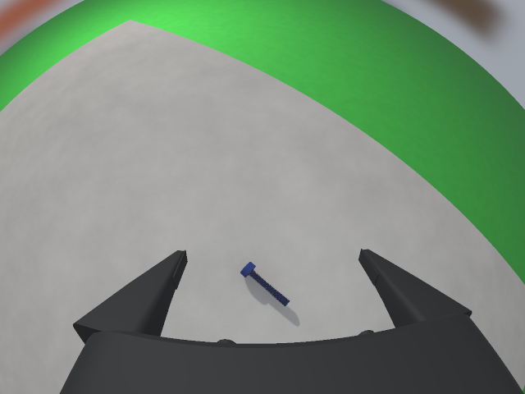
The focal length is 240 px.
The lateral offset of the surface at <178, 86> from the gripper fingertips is 10.1 centimeters to the left.
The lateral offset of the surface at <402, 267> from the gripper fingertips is 11.8 centimeters to the right.
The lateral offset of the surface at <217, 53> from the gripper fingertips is 6.2 centimeters to the left.
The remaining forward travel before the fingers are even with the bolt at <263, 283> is 3.1 centimeters.
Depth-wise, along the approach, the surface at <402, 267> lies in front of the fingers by 4.7 centimeters.
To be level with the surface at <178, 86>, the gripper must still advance 18.8 centimeters.
